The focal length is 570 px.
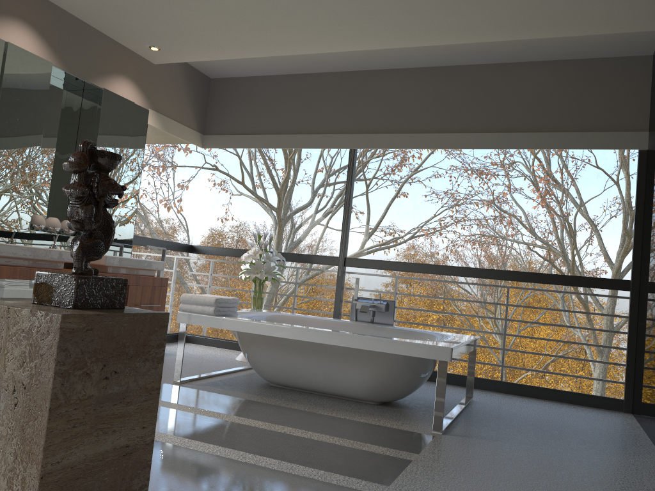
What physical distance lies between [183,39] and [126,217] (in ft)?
5.62

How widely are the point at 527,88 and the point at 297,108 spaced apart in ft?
7.55

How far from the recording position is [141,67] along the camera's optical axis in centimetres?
543

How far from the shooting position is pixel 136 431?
1294 mm

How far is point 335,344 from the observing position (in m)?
3.59

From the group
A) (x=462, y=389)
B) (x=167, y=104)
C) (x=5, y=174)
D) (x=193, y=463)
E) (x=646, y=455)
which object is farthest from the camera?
(x=167, y=104)

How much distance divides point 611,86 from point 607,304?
13874 mm

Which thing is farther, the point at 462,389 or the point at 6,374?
the point at 462,389

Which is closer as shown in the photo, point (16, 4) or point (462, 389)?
point (16, 4)

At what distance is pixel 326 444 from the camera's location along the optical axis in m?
2.86

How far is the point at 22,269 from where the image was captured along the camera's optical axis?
3.82 meters

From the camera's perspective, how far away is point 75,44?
4688 millimetres

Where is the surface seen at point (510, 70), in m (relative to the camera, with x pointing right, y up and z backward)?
(1.69, 1.56, -5.24)

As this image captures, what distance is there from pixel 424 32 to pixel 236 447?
328 cm

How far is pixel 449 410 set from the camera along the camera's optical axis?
402cm

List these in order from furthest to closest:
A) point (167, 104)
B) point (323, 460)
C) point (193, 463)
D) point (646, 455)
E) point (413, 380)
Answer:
point (167, 104) → point (413, 380) → point (646, 455) → point (323, 460) → point (193, 463)

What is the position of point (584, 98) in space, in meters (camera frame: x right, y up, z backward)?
(2.25, 1.24, -4.97)

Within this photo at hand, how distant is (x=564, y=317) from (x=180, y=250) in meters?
15.9

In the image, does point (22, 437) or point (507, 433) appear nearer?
point (22, 437)

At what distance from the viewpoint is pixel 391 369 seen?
3.73m

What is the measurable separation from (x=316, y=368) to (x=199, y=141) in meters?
3.42

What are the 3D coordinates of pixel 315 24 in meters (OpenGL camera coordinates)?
(-0.09, 1.67, -4.39)

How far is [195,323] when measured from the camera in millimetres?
3992
